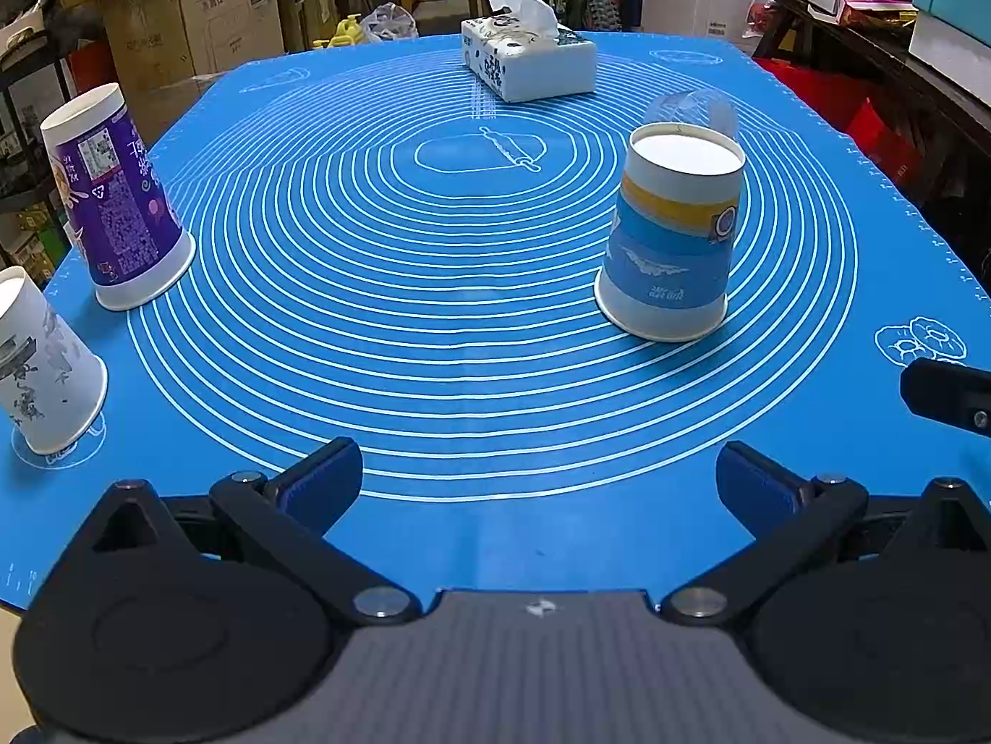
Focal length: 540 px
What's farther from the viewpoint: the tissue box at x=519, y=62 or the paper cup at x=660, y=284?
The tissue box.
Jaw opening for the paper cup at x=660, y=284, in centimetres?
5.3 cm.
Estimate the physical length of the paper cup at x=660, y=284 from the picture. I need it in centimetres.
10.0 cm.
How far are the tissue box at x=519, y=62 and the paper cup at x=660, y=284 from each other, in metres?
0.281 m.
